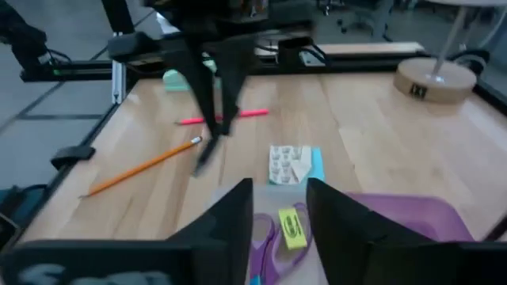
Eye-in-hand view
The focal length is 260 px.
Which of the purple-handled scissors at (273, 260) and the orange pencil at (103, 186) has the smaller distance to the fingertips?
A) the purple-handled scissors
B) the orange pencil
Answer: A
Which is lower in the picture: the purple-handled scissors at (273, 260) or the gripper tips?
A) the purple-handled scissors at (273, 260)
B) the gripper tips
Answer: A
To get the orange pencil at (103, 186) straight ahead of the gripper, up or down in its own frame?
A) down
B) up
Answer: A
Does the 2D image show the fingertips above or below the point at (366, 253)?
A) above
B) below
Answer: A
